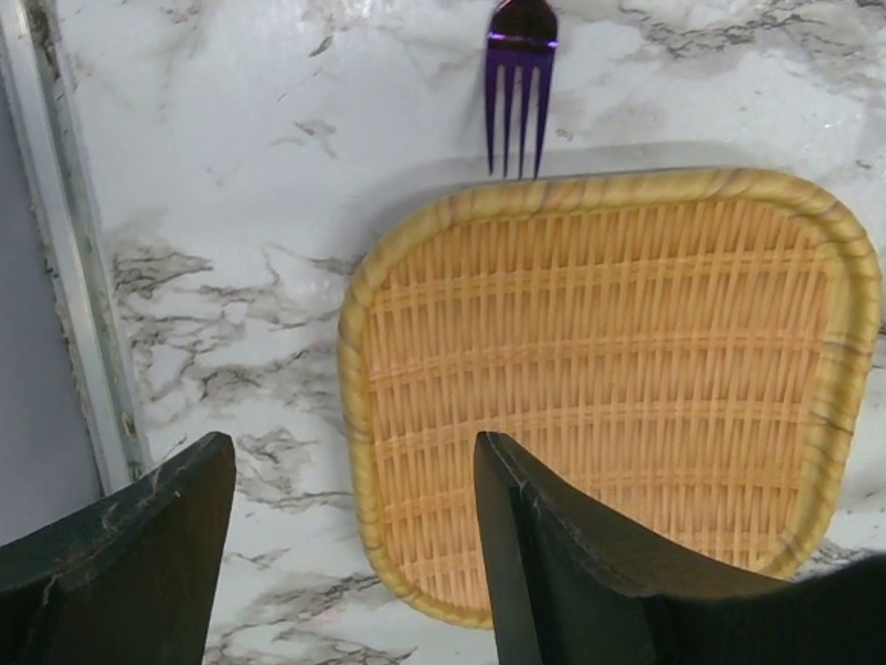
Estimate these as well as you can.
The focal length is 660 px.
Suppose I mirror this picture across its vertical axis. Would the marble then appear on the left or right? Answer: Right
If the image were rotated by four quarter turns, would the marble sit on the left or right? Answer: Left
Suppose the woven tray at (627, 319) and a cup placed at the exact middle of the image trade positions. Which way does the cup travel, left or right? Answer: Right
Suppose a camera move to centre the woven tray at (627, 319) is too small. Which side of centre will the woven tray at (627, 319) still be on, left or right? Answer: Right
